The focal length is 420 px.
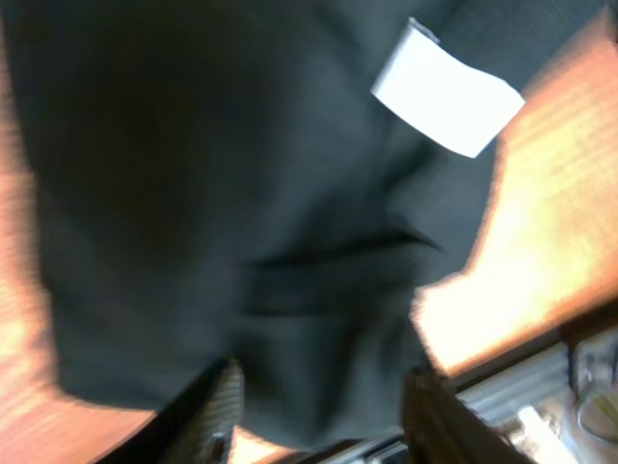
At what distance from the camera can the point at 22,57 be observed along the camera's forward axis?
15.3 cm

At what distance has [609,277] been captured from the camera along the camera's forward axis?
0.982 ft

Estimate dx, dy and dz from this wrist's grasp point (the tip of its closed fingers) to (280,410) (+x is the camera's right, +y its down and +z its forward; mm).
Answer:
(-17, 58, 120)

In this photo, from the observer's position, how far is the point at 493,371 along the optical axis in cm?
31.2

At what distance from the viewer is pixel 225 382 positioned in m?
0.08

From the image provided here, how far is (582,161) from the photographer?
23.7 centimetres

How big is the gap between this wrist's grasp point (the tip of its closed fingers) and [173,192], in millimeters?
118

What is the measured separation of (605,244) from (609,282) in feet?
0.14

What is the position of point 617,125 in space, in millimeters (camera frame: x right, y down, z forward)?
(176, -61, 230)

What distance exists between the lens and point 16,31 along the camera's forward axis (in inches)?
5.85

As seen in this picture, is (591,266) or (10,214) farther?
(591,266)

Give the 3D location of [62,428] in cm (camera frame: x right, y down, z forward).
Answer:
(-14.6, 11.7, 25.1)

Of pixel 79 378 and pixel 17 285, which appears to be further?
pixel 79 378

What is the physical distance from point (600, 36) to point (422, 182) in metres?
0.12

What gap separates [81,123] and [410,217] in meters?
0.15

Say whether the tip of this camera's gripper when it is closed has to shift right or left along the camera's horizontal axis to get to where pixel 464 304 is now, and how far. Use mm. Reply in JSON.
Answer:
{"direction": "right", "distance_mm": 101}

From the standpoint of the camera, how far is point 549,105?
21.3cm

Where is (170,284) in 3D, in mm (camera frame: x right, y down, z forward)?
(-66, 25, 203)

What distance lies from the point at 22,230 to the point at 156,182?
0.06 m

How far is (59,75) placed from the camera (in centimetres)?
15.7

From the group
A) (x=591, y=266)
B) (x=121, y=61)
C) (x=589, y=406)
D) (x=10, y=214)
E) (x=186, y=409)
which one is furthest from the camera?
(x=589, y=406)

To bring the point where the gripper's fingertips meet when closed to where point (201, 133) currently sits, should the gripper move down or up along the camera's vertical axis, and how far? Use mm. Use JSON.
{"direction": "up", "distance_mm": 74}

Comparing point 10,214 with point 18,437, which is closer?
point 10,214

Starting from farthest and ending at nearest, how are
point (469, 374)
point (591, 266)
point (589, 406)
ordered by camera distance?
point (589, 406), point (469, 374), point (591, 266)

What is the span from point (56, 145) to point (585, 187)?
0.923 feet

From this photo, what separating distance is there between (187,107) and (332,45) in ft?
0.20

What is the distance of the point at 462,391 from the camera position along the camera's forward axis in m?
0.31
